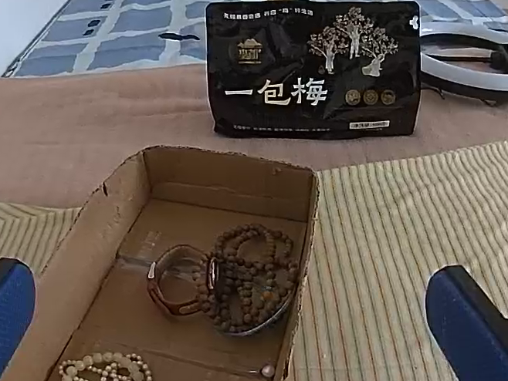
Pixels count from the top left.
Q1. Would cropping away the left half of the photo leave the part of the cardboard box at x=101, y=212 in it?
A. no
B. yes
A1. A

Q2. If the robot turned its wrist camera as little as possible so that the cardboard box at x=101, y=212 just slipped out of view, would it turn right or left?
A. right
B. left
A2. A

